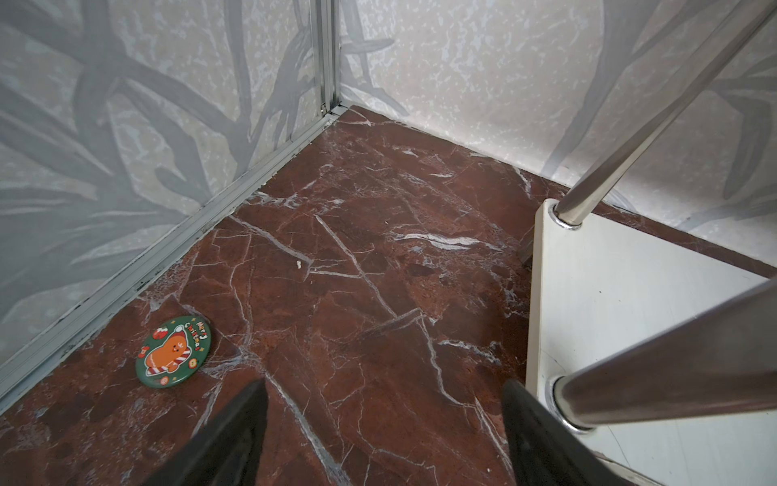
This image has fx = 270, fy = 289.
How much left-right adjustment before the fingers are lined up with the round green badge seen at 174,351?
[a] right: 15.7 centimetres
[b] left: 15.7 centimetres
b
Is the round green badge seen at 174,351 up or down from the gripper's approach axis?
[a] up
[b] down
b
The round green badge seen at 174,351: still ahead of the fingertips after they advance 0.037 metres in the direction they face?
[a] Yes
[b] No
a
